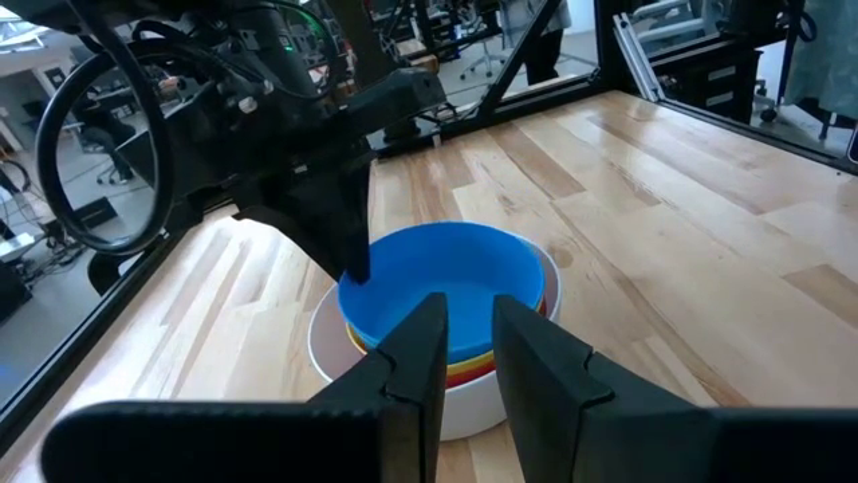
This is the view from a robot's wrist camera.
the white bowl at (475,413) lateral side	Right.
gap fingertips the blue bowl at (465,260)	0.200 meters.
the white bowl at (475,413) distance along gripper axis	0.088 meters.
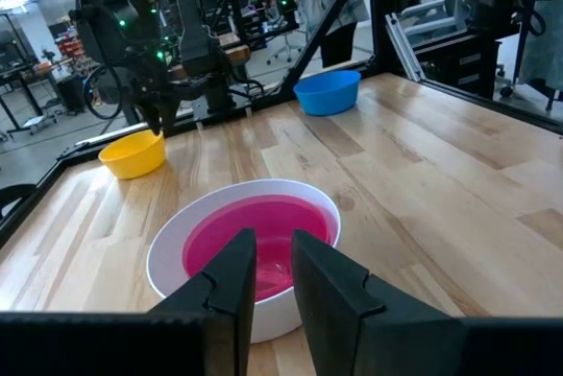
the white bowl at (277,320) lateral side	Right.
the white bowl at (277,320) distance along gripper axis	0.086 meters.
